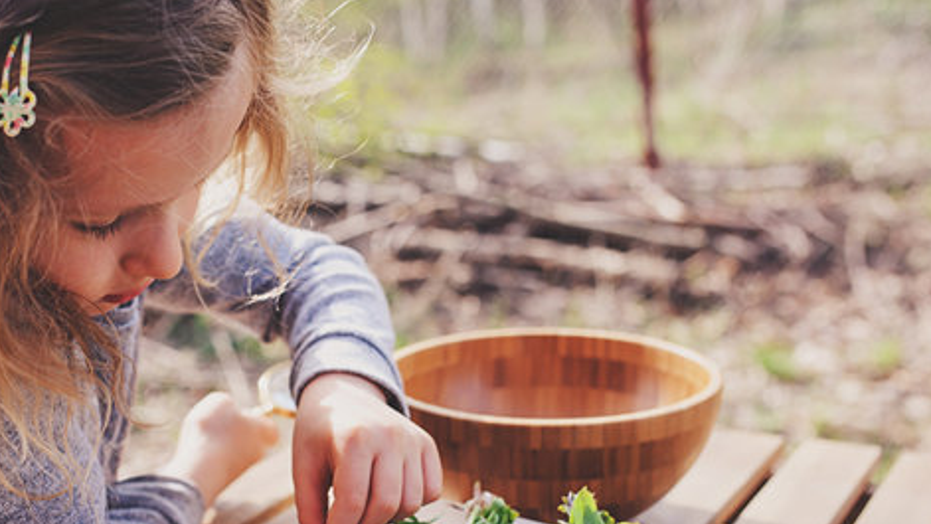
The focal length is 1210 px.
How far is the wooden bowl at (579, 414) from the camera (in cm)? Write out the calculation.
Edges: (405, 394), (723, 394)
True size ~ 27.7 cm
Size in pixels = 723 - 405 = 318 px
Distance = focal length * true size / size in pixels = 1210 * 27.7 / 318 = 105.4 cm
